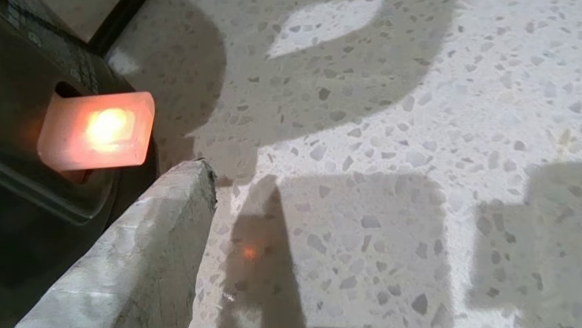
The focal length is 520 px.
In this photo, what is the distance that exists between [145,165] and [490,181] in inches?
3.95

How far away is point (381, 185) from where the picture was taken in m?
0.14

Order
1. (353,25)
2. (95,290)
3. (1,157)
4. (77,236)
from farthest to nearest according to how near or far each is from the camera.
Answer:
(353,25) → (77,236) → (1,157) → (95,290)

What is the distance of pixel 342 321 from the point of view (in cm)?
12.4

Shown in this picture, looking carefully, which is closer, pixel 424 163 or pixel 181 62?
pixel 424 163

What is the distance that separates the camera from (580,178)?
0.402ft

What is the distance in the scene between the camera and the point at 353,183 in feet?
0.47

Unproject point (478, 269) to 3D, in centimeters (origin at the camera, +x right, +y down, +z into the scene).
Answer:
(4.6, 2.6, 12.0)

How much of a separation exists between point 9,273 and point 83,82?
0.05 m

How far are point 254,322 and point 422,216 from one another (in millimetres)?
51

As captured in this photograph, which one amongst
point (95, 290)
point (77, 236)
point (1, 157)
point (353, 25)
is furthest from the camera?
point (353, 25)

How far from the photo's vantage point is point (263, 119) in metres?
0.16

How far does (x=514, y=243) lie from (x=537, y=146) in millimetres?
28

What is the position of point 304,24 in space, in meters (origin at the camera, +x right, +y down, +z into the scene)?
(0.005, -0.046, 0.176)

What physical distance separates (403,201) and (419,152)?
0.051 feet

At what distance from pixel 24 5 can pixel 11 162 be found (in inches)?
1.58

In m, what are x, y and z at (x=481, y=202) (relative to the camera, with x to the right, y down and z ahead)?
(0.050, 0.010, 0.128)

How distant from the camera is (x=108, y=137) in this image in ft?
0.37

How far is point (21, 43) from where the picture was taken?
0.377 feet

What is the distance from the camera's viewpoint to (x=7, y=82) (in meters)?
0.11

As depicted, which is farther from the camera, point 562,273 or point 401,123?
point 401,123

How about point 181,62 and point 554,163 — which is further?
point 181,62

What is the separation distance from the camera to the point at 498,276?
11.8 cm
